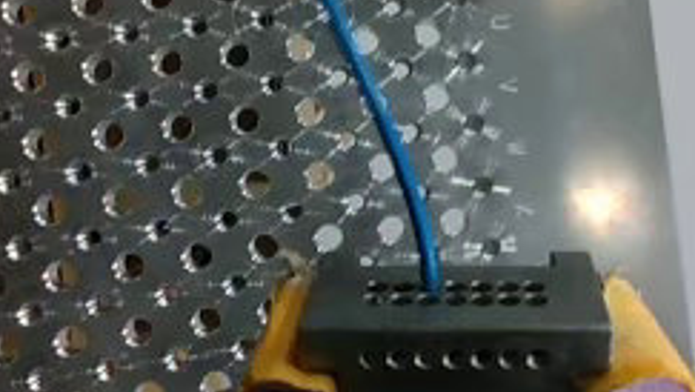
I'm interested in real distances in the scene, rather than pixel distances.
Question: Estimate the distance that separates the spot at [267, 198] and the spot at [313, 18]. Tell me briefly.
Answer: Estimated: 5.7cm.

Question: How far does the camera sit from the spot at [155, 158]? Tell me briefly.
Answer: About 26.8cm.

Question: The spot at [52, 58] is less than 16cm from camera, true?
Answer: no

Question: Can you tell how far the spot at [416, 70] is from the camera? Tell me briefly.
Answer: Around 26.7cm.

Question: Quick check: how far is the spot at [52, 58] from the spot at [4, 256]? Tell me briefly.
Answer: roughly 6.0cm

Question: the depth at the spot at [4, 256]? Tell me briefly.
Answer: 26.9cm or so.

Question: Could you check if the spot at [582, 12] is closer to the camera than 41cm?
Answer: yes

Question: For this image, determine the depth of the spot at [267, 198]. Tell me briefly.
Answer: Roughly 26.8cm.

